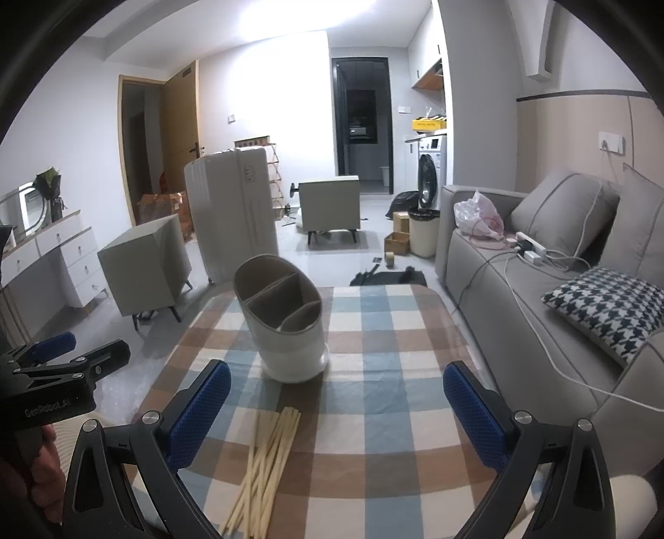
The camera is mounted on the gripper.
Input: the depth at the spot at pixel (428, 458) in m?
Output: roughly 0.25m
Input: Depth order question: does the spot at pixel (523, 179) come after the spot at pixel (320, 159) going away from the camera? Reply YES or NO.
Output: NO
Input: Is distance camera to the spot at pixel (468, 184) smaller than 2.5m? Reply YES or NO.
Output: YES
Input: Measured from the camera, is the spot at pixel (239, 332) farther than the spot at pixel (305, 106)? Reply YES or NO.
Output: NO
